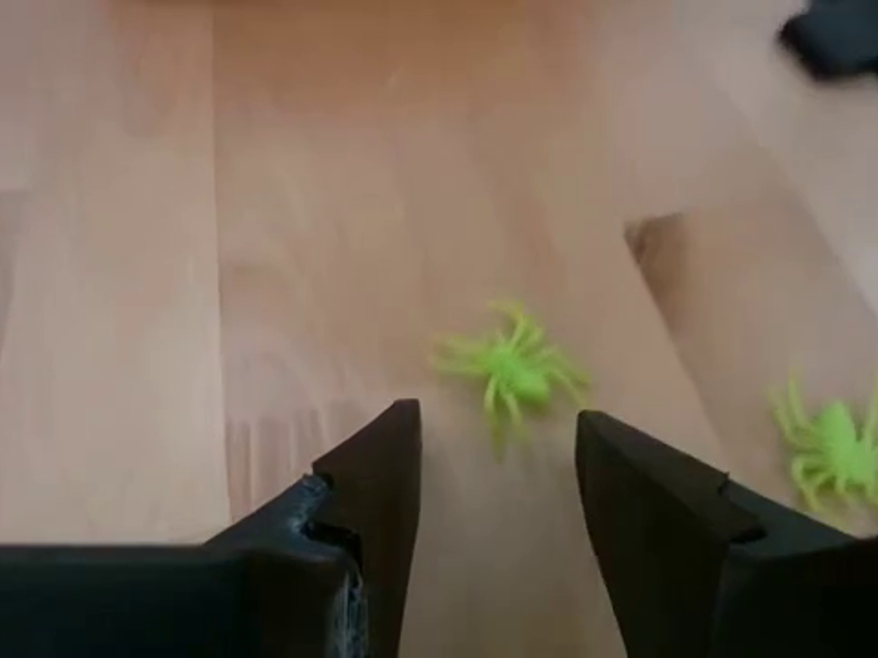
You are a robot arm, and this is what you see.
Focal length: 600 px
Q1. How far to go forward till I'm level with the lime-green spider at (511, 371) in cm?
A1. Close to 0.9 centimeters.

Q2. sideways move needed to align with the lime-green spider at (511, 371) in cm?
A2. 0.3 centimeters right, approximately.

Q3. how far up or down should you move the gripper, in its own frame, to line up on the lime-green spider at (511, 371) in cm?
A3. 1.0 centimeters up.

